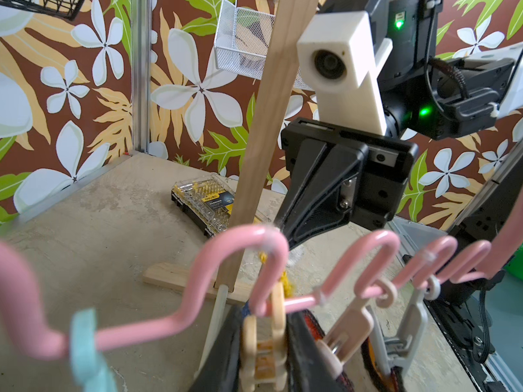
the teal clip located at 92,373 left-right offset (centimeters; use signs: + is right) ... -3.9
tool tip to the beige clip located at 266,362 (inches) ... 0.8
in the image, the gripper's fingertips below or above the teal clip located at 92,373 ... above
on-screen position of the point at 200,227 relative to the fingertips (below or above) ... above
